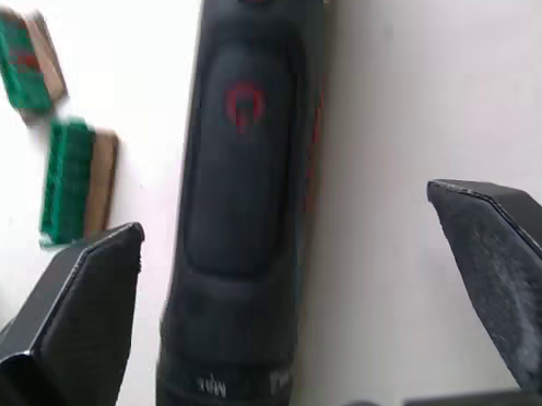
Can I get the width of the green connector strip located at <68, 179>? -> roughly 14 mm
